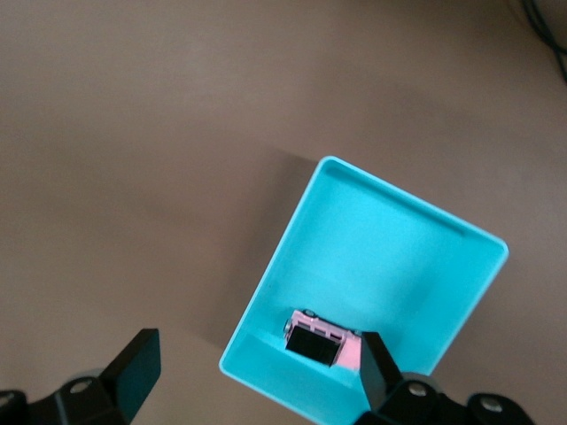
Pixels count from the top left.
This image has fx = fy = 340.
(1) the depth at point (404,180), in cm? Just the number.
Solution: 46.8
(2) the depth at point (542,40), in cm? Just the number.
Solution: 42.3
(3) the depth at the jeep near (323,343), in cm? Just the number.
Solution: 47.6
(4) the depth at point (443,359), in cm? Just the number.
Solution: 48.9
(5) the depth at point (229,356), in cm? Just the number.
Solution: 45.7
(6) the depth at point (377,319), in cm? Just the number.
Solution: 49.0
